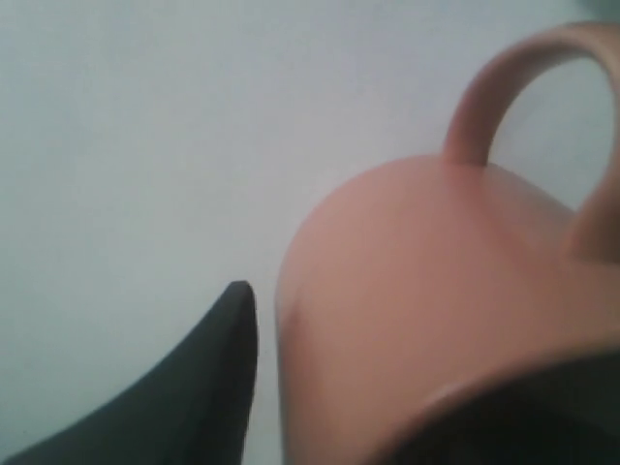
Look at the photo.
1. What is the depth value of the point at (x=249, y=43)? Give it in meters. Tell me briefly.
In camera coordinates, the point at (x=249, y=43) has a depth of 0.127 m.
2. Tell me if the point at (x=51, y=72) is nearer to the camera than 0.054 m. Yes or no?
no
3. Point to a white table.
(x=145, y=115)
